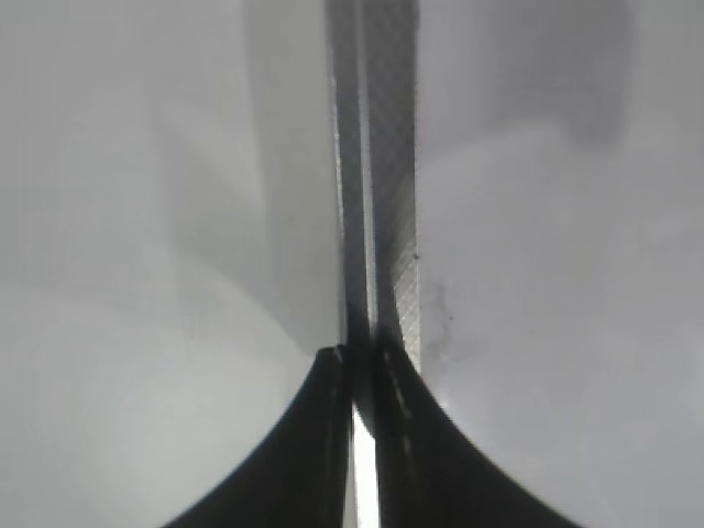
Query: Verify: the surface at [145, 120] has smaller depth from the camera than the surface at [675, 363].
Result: yes
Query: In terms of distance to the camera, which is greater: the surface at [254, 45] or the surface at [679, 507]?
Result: the surface at [679, 507]
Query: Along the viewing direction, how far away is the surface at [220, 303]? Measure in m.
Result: 0.131 m
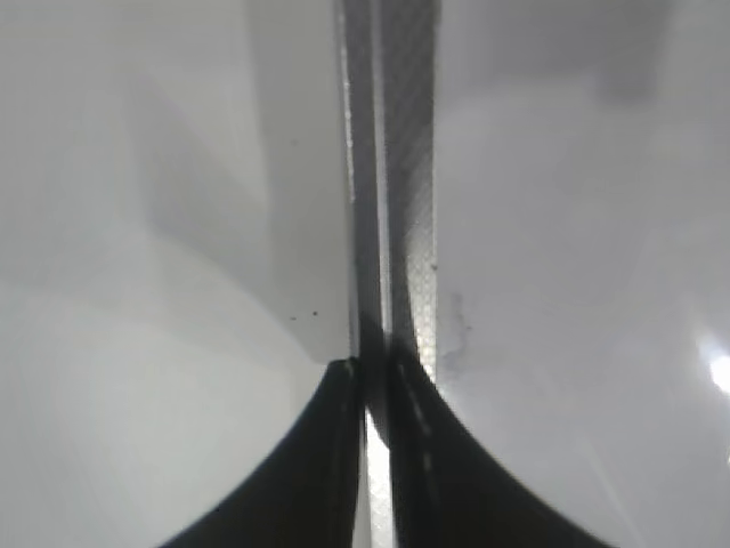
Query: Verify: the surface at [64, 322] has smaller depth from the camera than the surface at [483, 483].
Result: no
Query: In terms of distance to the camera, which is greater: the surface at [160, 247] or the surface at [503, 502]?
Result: the surface at [160, 247]
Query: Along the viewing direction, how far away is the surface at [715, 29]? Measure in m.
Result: 0.113 m
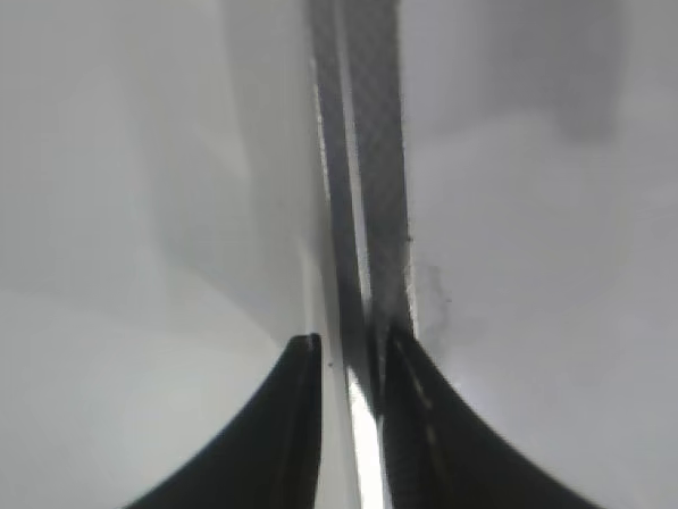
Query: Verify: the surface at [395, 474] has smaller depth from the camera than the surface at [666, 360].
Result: yes
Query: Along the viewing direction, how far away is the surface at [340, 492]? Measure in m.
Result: 0.143 m
